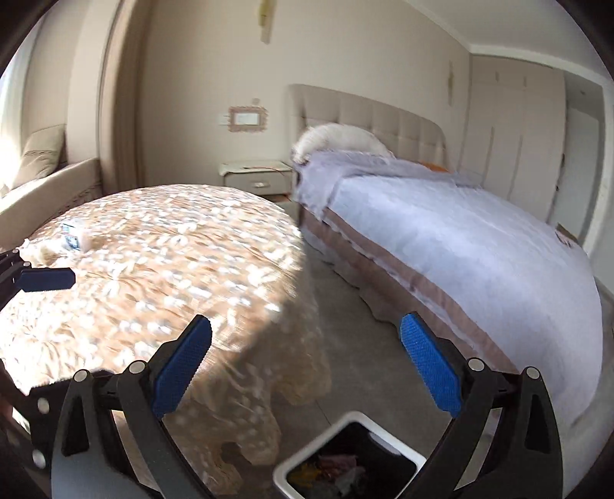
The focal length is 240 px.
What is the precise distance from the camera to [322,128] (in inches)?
58.13

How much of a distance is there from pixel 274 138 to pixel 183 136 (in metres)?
0.677

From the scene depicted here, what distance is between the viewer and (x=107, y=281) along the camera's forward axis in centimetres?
23.8

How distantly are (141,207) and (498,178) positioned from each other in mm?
3422

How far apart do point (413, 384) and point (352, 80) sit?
2128 mm

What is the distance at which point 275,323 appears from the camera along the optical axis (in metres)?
0.231

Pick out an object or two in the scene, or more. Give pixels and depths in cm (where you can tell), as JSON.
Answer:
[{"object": "bed", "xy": [461, 249], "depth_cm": 58.4}, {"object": "sofa", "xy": [46, 184]}, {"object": "white bin", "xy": [357, 417], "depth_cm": 34.2}, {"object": "small blue-and-white wrapper", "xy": [73, 235]}, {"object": "nightstand", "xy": [257, 176], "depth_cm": 138.1}, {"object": "round table", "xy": [154, 268], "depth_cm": 27.8}]

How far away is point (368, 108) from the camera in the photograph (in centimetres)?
170.2

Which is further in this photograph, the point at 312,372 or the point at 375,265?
the point at 375,265

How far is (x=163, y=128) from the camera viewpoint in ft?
4.056

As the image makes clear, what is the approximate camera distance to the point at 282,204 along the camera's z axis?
4.642ft

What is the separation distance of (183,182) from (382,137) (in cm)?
169.0

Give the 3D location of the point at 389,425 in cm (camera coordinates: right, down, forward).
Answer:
(25.5, 53.2, 54.9)

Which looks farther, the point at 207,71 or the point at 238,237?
the point at 207,71

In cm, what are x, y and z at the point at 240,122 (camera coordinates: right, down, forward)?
(-47.5, -93.1, 146.8)

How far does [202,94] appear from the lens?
1.241 meters

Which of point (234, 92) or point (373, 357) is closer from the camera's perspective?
point (373, 357)

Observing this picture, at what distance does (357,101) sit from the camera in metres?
1.642
